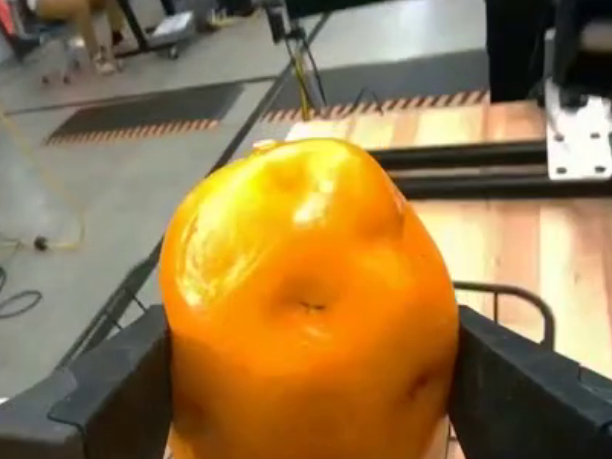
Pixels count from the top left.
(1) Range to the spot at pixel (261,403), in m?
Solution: The spot at pixel (261,403) sits about 0.082 m away.
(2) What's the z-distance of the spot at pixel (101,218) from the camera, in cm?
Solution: About 236.1 cm from the camera.
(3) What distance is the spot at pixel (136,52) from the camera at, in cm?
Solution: Depth: 416.0 cm.
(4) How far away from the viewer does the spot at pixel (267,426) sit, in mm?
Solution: The camera is 83 mm from the spot at pixel (267,426).
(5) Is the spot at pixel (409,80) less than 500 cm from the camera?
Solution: yes
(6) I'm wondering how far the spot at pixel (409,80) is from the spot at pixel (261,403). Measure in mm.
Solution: About 2555 mm.
